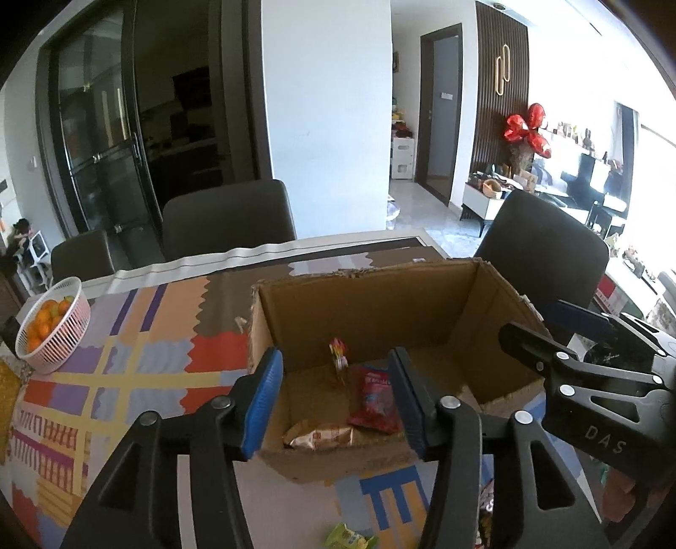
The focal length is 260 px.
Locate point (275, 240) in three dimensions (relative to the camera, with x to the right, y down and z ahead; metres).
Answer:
(-0.155, -0.121, 0.658)

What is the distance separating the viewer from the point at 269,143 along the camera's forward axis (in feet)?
3.48

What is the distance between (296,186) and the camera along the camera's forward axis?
4.026ft

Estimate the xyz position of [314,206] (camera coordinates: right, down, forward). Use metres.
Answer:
(-0.105, -0.427, 1.320)

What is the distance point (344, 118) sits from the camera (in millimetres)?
1041

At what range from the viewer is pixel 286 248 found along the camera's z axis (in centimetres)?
55.5

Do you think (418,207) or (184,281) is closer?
(184,281)

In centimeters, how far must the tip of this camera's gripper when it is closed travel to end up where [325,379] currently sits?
18.4

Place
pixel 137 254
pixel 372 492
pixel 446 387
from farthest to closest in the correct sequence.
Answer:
pixel 137 254 → pixel 446 387 → pixel 372 492

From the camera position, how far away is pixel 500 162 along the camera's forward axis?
1971mm

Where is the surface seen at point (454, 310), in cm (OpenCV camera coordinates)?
(14.2, 2.8, 28.6)

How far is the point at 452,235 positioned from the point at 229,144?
6.208 feet

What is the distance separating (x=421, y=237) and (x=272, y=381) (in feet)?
1.83

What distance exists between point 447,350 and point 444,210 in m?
2.61

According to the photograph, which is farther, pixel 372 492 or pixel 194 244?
pixel 194 244

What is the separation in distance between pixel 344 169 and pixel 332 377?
3.789 feet

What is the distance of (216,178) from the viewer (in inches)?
108.60

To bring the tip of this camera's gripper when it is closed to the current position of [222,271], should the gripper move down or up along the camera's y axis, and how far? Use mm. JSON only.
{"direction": "up", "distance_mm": 68}

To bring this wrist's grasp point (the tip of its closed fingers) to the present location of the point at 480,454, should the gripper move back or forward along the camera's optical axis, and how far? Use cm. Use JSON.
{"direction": "back", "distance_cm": 8.0}

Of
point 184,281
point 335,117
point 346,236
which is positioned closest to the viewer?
point 184,281

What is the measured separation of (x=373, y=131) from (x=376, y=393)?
4.032 ft

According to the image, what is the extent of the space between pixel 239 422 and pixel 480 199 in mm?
2410

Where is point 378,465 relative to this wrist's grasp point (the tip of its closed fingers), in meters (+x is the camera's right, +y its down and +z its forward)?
(0.037, 0.116, 0.051)

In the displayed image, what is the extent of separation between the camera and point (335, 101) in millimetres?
980

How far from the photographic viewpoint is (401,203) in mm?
2634

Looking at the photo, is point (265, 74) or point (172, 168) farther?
point (172, 168)

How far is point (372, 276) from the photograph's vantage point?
232 mm
